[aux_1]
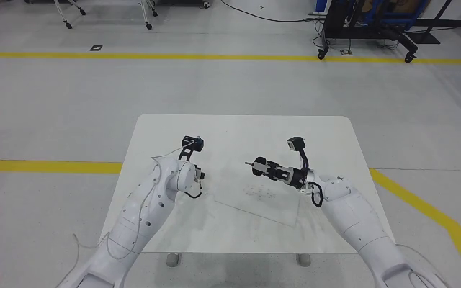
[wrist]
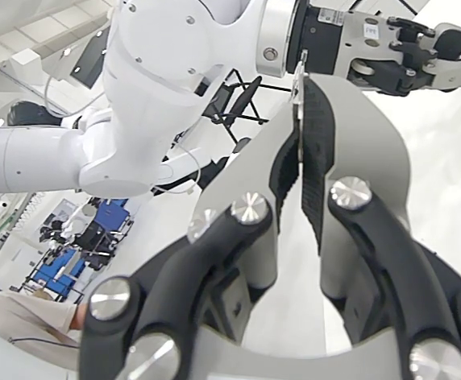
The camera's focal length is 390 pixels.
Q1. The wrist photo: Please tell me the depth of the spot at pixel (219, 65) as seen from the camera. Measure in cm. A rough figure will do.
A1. Roughly 32 cm.

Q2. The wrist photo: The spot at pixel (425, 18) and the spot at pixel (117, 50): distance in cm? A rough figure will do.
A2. Roughly 44 cm.

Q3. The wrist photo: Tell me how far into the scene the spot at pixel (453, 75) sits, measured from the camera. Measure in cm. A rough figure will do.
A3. Roughly 27 cm.

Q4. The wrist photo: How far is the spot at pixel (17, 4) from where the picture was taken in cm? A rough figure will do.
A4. Roughly 512 cm.

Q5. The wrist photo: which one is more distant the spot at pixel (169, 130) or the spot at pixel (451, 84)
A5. The spot at pixel (169, 130).

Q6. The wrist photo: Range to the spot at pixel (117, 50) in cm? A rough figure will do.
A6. Roughly 32 cm.

